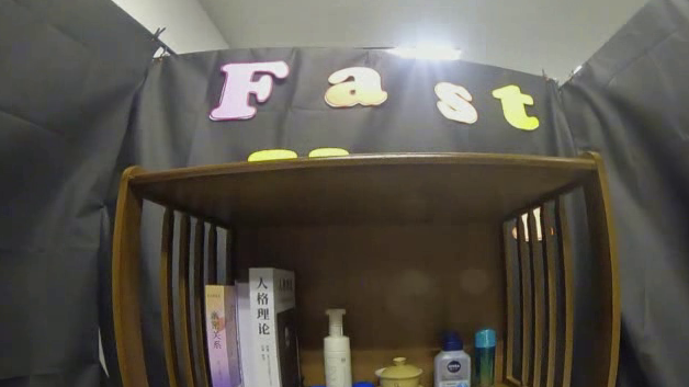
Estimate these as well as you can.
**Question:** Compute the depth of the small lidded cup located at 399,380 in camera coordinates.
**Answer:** Roughly 50.0 centimetres.

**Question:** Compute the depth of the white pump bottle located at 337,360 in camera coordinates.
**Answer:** Roughly 51.2 centimetres.

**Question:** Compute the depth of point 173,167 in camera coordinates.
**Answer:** Roughly 113.7 centimetres.

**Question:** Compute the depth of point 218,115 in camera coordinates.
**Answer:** Roughly 122.5 centimetres.

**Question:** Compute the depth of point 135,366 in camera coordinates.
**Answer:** Roughly 31.8 centimetres.

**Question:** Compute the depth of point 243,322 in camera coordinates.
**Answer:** Roughly 48.1 centimetres.

